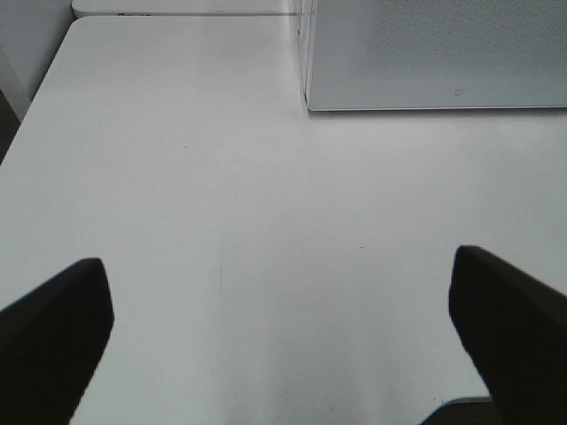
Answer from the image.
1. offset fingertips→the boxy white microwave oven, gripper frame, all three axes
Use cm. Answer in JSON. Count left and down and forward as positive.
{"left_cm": -10.4, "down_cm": -4.5, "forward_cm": 39.3}
